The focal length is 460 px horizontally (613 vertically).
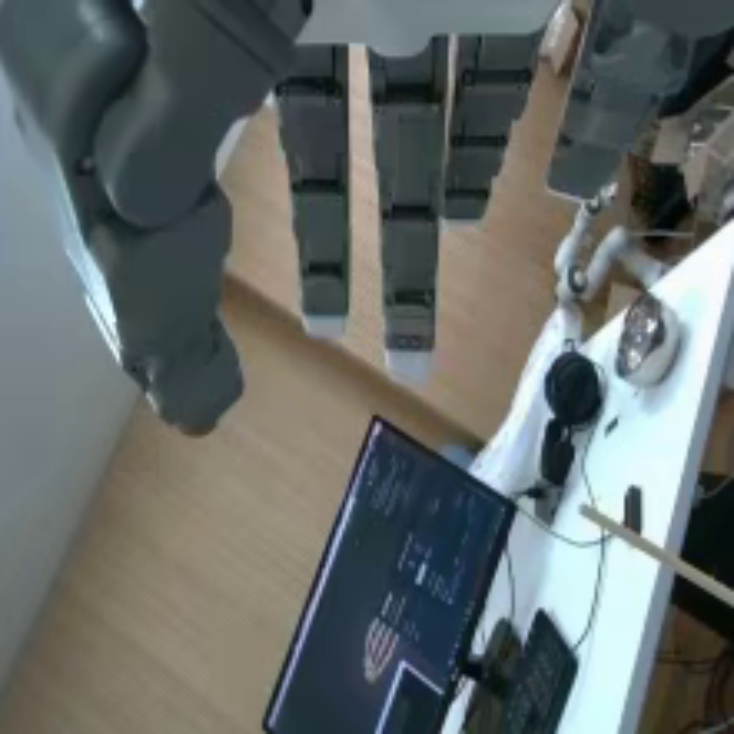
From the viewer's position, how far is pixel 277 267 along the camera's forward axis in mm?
2603

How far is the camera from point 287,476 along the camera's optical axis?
8.515 feet

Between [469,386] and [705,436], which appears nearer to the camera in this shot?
[705,436]

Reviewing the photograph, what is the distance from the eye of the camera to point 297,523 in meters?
2.554

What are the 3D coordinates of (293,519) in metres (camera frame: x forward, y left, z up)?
(2.557, 0.409, -0.644)

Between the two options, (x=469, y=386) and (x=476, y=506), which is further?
(x=469, y=386)

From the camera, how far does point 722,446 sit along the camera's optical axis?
157.8 cm

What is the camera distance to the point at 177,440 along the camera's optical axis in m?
2.651

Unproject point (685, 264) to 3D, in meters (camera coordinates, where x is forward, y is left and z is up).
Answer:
(0.745, -0.533, 0.130)

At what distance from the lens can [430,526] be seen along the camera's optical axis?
925 mm

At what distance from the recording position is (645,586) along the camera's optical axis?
55.9 cm

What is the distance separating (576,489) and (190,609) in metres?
2.280

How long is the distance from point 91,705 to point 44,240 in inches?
72.69

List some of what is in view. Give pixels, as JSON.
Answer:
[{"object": "pale wooden stick", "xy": [659, 552]}]

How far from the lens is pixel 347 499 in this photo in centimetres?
96.9

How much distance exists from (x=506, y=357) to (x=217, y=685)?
2.064 metres

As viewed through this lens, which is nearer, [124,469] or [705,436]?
[705,436]

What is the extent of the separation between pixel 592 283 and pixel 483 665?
6.431 feet
